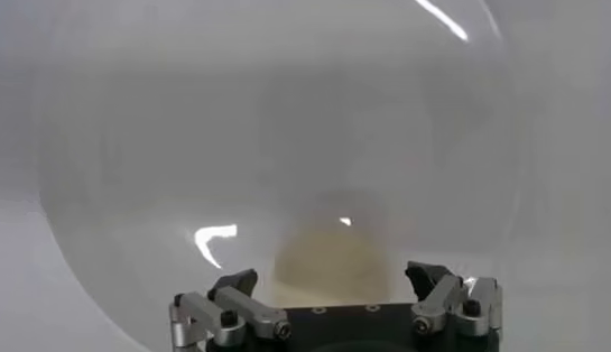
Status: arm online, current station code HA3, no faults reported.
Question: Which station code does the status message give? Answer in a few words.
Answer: Station code HA3

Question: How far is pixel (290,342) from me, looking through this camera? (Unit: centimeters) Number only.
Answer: 14

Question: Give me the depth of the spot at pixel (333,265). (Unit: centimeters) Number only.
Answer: 24

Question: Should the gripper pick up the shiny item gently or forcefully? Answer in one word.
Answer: Gently

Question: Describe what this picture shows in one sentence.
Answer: An open two-fingered gripper is in front of a large, glossy, pale round object, with a blurry tan rounded shape visible between the fingers.

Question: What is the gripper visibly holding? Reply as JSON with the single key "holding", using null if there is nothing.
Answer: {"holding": null}

